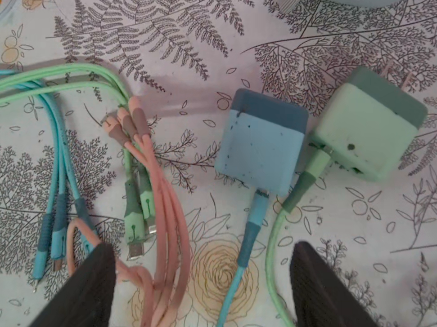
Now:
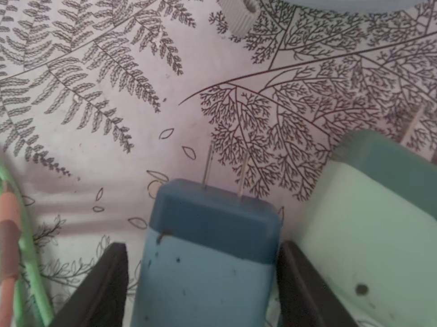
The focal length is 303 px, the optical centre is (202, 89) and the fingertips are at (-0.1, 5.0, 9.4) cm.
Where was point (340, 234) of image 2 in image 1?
[341, 120]
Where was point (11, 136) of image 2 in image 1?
[124, 64]
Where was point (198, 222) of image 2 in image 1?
[261, 107]
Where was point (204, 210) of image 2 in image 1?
[266, 101]
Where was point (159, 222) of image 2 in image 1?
[238, 105]
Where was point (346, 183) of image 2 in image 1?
[346, 93]
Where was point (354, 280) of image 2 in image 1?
[347, 142]
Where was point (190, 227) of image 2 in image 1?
[257, 109]
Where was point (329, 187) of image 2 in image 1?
[336, 98]
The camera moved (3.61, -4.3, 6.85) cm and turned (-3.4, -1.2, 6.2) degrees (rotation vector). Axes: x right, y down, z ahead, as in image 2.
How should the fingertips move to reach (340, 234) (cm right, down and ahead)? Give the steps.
Match in image 1: (341, 120)
Lens distortion: small
Without the rotation = (341, 120) rotated by (3.4, 1.2, -6.2) degrees = (350, 87)
Shift in y = 87 − 234 = -147 px
Pixels from centre = 87 − 89 = -2 px
Depth = (focal length × move down − pixels from centre × move ahead) ÷ shift = (303 × (-4.3) − (-2) × 6.85) ÷ (-147) = (-1302.9 − (-13.7)) ÷ (-147) = -1289.2 ÷ (-147) = 8.8 cm
Right of the camera ≈ 4.0 cm
Down from the camera ≈ 4.0 cm
From the fingertips = (right, down, depth) − fingertips = (4.0, 4.0, 8.8) − (-0.1, 5.0, 9.4) = (4.1, -1.0, -0.6) cm
Between the fingers? maybe
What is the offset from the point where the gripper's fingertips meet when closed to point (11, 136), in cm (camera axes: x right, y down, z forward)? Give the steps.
Match in image 1: (124, 64)
Lens distortion: small
Without the rotation = (124, 64) rotated by (3.4, 1.2, -6.2) degrees = (127, 54)
Shift in x = 127 − 11 = 116 px
Pixels from centre = 127 − 202 = -75 px
Depth = (focal length × move right − pixels from centre × move ahead) ÷ shift = (303 × 3.61 − (-75) × 6.85) ÷ 116 = (1093.83 − (-513.75)) ÷ 116 = 1607.58 ÷ 116 = 13.9 cm
Right of the camera = (x − centre x) × depth ÷ focal length = (11 − 202) × 13.9 ÷ 303 = -8.8 cm
Down from the camera = (y − centre y) × depth ÷ focal length = (136 − 89) × 13.9 ÷ 303 = 2.2 cm
From the fingertips = (right, down, depth) − fingertips = (-8.8, 2.2, 13.9) − (-0.1, 5.0, 9.4) = (-8.7, -2.8, 4.5) cm
Between the fingers? no
